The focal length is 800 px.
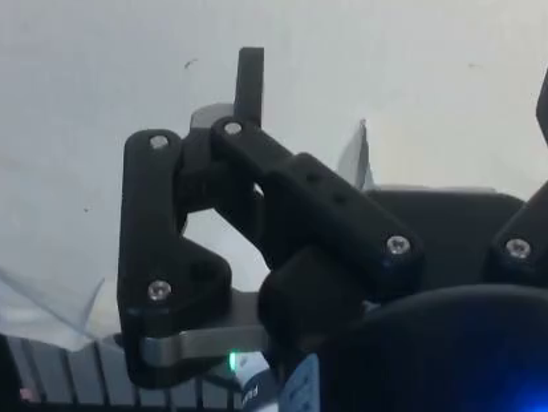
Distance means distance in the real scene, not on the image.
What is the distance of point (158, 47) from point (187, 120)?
0.080m

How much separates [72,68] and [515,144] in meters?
0.383

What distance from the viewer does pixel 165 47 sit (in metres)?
0.639

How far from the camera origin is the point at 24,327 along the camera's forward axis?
0.958 m

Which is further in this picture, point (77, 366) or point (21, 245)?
point (77, 366)

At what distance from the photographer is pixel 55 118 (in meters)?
0.703

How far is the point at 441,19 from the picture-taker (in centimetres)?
60.9

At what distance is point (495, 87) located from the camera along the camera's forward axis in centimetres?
65.7

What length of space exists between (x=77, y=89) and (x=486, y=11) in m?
0.336

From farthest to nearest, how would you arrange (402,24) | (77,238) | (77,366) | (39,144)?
1. (77,366)
2. (77,238)
3. (39,144)
4. (402,24)

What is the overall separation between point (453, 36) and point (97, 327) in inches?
21.37

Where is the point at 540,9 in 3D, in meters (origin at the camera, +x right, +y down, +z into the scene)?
(0.200, -0.147, 0.599)

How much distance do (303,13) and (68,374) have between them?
2.133 feet

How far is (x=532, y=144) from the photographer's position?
704 mm

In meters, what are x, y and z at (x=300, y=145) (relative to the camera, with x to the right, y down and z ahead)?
(0.024, -0.054, 0.714)

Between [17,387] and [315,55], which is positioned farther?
[17,387]

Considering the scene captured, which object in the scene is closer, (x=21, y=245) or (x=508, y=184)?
(x=508, y=184)

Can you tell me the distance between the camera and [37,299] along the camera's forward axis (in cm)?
91.2

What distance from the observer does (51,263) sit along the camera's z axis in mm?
858

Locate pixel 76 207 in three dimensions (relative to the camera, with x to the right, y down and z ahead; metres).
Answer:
(-0.191, 0.002, 0.790)

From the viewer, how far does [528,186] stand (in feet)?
2.442

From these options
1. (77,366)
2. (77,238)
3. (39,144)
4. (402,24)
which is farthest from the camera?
(77,366)

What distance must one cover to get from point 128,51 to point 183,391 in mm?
576
